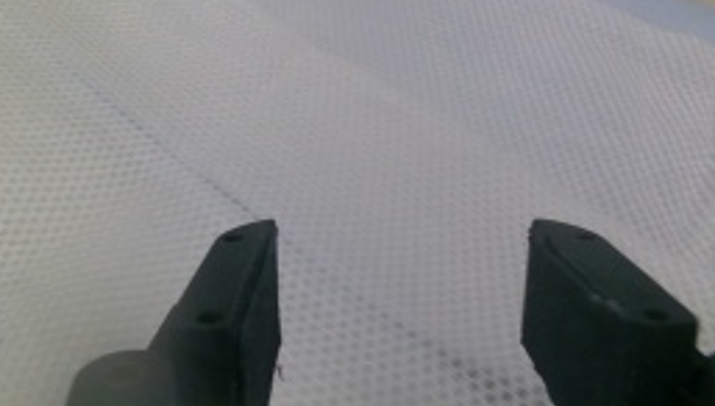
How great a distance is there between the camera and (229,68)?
268 mm

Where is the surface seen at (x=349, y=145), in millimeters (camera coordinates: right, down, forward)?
(-3, -22, 238)

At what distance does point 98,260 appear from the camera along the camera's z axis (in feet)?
0.69

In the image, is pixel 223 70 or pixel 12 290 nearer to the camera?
pixel 12 290

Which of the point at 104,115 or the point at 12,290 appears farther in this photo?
the point at 104,115

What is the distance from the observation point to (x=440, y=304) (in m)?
0.19

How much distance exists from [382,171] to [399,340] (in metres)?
0.07

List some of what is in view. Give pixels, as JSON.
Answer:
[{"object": "mesh", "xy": [179, 148]}]

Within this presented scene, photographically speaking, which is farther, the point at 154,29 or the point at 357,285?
the point at 154,29

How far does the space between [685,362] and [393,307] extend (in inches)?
4.98

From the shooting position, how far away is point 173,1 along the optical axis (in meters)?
0.30

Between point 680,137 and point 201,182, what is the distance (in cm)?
18.6

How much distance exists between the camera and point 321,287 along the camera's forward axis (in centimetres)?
19.8

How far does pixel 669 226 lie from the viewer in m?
0.21

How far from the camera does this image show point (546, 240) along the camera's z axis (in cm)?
9.4

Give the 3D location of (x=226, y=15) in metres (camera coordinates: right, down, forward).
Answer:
(-0.062, -0.089, 0.290)

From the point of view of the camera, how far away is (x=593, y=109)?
0.812 ft

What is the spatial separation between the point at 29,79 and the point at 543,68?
225 mm
